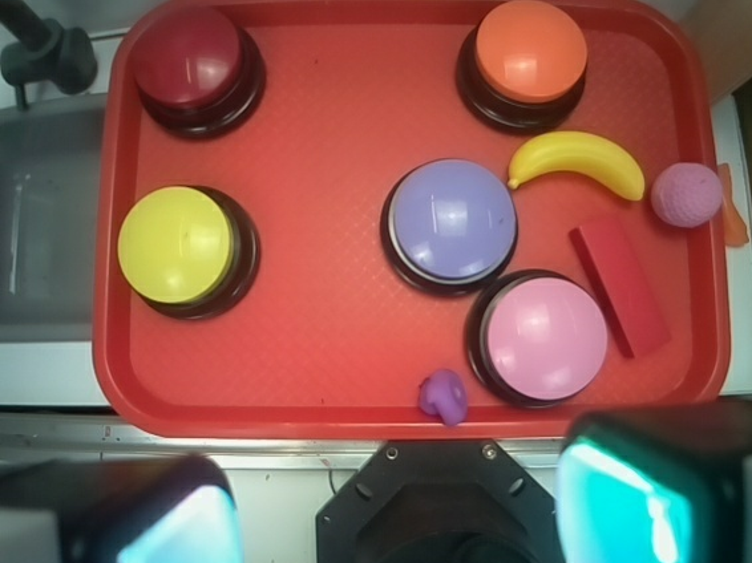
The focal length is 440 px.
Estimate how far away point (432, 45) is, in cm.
29.8
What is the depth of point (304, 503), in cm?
28.0
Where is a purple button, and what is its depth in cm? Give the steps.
Pixel: (451, 221)
Edge pixels: (385, 225), (517, 225)
Apparent size = 517 - 385 = 132 px
True size ≈ 7.8 cm
Depth = focal length * true size / apparent size = 440 * 7.8 / 132 = 26.0 cm
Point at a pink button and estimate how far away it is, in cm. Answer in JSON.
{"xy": [545, 339], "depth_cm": 25.3}
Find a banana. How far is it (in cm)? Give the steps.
Pixel: (578, 160)
Edge pixels: (512, 157), (641, 169)
Apparent size = sqrt((641 - 512)^2 + (169 - 157)^2) = 130 px
True size ≈ 8.4 cm
Depth = focal length * true size / apparent size = 440 * 8.4 / 130 = 28.4 cm
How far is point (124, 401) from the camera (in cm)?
26.6
